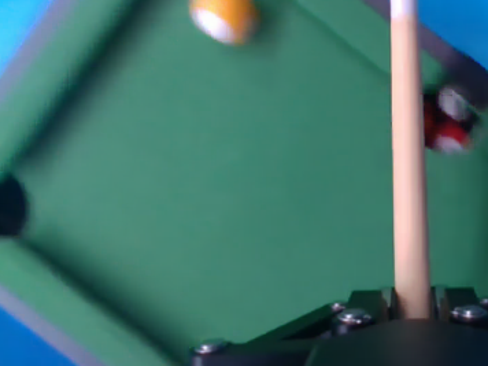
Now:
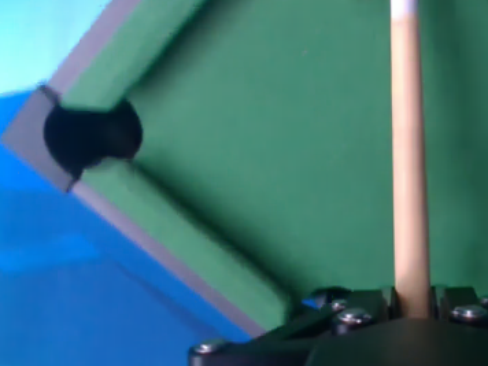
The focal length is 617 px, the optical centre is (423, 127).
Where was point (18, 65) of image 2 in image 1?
out of view
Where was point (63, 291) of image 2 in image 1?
out of view
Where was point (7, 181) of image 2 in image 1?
out of view
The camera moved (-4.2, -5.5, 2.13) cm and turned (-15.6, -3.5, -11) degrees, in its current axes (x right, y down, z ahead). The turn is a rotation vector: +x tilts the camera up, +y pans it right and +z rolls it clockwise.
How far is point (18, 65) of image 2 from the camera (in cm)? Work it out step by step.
Match in image 1: out of view, so can't triangulate
Depth ~ 36.2 cm
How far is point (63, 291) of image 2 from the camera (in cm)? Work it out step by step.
Match in image 1: out of view, so can't triangulate
Depth ~ 40.4 cm
